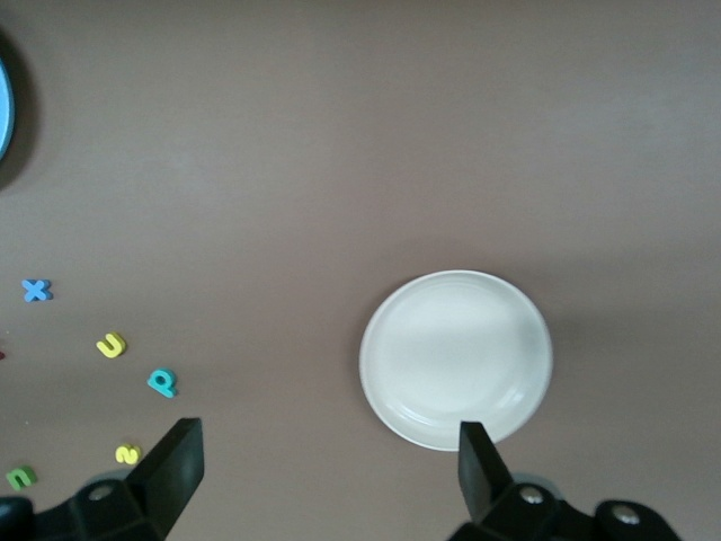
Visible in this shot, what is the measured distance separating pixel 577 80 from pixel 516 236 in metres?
0.17

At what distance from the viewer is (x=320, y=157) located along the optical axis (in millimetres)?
450

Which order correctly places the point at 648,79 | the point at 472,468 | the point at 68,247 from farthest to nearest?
the point at 68,247, the point at 648,79, the point at 472,468

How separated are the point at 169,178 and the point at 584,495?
1.921 feet

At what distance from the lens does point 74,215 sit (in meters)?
0.47

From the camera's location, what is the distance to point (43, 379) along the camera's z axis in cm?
49.5

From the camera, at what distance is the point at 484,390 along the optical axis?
1.580 feet

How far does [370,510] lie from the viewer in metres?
0.51

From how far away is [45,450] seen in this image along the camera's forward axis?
1.670 feet

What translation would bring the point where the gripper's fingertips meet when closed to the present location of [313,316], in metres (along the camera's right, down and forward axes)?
(-0.043, -0.012, 0.312)

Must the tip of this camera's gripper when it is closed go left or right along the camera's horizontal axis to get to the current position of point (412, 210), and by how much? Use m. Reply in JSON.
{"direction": "right", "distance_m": 0.062}

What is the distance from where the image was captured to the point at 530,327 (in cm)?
46.2

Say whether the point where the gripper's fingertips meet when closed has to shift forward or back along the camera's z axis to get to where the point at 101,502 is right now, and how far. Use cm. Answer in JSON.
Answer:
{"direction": "back", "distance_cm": 6.2}

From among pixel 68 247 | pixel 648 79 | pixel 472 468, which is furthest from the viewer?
pixel 68 247

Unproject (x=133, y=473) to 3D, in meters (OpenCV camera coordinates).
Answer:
(-0.061, 0.054, 0.115)

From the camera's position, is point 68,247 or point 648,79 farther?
point 68,247

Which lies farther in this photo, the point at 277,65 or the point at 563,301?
the point at 563,301

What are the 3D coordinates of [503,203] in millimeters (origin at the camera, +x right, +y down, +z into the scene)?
(145, -72, 453)

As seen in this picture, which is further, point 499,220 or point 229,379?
point 229,379

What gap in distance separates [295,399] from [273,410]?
30 millimetres

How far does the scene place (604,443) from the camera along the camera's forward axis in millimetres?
492

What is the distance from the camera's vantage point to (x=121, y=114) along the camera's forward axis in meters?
0.45

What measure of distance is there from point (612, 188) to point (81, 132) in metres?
0.56

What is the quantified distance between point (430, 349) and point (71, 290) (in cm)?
40.1

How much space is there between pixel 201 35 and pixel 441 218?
1.001ft

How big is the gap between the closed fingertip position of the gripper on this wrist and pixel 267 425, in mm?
367

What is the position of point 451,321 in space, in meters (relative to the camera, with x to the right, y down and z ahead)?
(0.094, 0.053, 0.469)
